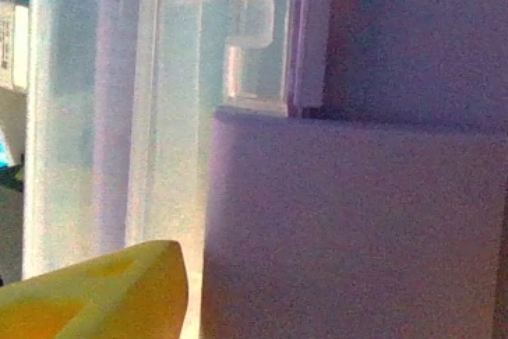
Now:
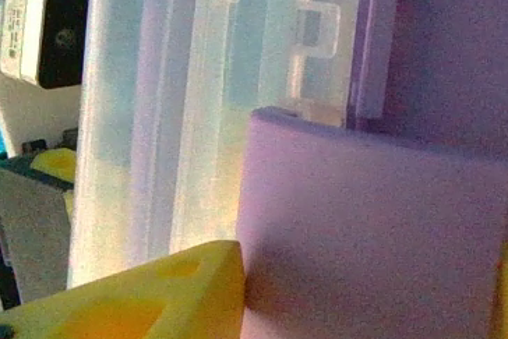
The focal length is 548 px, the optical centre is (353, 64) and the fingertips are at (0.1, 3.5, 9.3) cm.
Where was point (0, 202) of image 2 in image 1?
out of view
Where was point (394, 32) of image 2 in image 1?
[331, 18]
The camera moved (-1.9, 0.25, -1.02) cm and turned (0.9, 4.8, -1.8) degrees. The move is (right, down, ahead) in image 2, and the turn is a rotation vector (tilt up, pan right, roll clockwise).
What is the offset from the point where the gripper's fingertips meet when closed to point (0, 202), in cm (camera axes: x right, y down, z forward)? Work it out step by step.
In image 1: out of view, so can't triangulate
Depth ≈ 16.7 cm
Right of the camera ≈ -10.9 cm
Down from the camera ≈ 4.3 cm
From the fingertips = (right, down, depth) - fingertips = (-10.9, 4.3, 16.7) - (0.1, 3.5, 9.3) = (-11.0, 0.8, 7.4) cm
Is that point where the fingertips would close? no
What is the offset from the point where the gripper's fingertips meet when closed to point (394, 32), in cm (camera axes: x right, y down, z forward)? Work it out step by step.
In image 1: (331, 18)
Lens distortion: small
Corrected for the turn = (331, 18) rotated by (-0.9, -4.8, 1.8) degrees = (286, 25)
Shift in x = 286 - 394 = -108 px
Pixels from centre = 286 - 353 = -67 px
Depth = (focal length · move right - pixels from centre · move ahead) / shift = (548 · (-1.9) - (-67) · (-1.02)) / (-108) = (-1041.2 - 68.34) / (-108) = -1109.54 / (-108) = 10.3 cm
Right of the camera = (x - centre x) · depth / focal length = (394 - 353) · 10.3 / 548 = 0.8 cm
Down from the camera = (y - centre y) · depth / focal length = (32 - 64) · 10.3 / 548 = -0.6 cm
From the fingertips = (right, down, depth) - fingertips = (0.8, -0.6, 10.3) - (0.1, 3.5, 9.3) = (0.7, -4.1, 1.0) cm
Is that point where the fingertips would close? no
